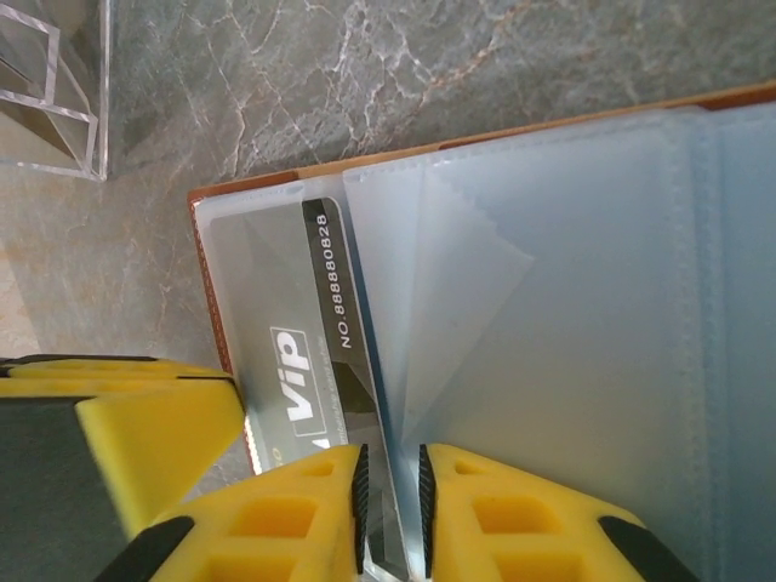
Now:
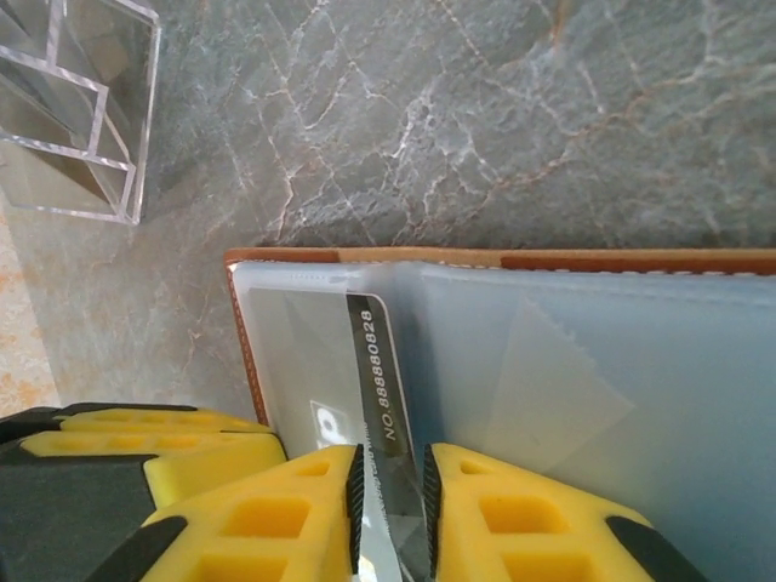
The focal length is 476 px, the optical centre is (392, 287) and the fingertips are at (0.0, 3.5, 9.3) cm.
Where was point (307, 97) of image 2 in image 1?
[251, 19]
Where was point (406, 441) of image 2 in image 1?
[363, 350]
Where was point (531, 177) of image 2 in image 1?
[462, 72]
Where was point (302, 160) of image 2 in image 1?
[251, 88]
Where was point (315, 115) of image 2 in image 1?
[260, 37]
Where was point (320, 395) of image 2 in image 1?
[280, 319]
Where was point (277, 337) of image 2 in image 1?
[237, 265]
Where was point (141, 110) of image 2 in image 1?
[98, 57]
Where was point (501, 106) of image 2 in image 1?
[431, 0]
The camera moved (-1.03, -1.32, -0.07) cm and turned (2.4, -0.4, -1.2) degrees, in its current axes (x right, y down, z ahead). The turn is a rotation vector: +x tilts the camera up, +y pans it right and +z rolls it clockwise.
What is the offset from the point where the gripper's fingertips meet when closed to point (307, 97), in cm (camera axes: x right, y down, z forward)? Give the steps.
Same point in image 1: (251, 19)
Lens distortion: small
With the camera's turn undone = (251, 19) rotated by (-2.4, 0.4, 1.2) degrees = (263, 42)
Disparity in y = 42 − 97 = -55 px
Pixels from centre = 42 − 287 = -245 px
Depth = (focal length × move down − pixels from centre × move ahead) ÷ disparity = (476 × (-1.32) − (-245) × (-0.07)) ÷ (-55) = (-628.32 − 17.15) ÷ (-55) = -645.47 ÷ (-55) = 11.7 cm
Right of the camera = (x − centre x) × depth ÷ focal length = (307 − 392) × 11.7 ÷ 476 = -2.1 cm
Down from the camera = (y − centre y) × depth ÷ focal length = (97 − 287) × 11.7 ÷ 476 = -4.7 cm
Offset = (right, down, depth) − fingertips = (-2.1, -4.7, 11.7) − (0.0, 3.5, 9.3) = (-2.1, -8.2, 2.4) cm
Between the fingers? no
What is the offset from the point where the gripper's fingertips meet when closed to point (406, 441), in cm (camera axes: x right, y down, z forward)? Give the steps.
Same point in image 1: (363, 350)
Lens distortion: small
With the camera's turn undone = (363, 350) rotated by (-2.4, 0.4, 1.2) degrees = (365, 370)
Disparity in y = 370 − 441 = -71 px
Pixels from centre = 370 − 287 = 83 px
Depth = (focal length × move down − pixels from centre × move ahead) ÷ disparity = (476 × (-1.32) − 83 × (-0.07)) ÷ (-71) = (-628.32 − (-5.81)) ÷ (-71) = -622.51 ÷ (-71) = 8.8 cm
Right of the camera = (x − centre x) × depth ÷ focal length = (406 − 392) × 8.8 ÷ 476 = 0.3 cm
Down from the camera = (y − centre y) × depth ÷ focal length = (441 − 287) × 8.8 ÷ 476 = 2.8 cm
Offset = (right, down, depth) − fingertips = (0.3, 2.8, 8.8) − (0.0, 3.5, 9.3) = (0.3, -0.7, -0.5) cm
Between the fingers? yes
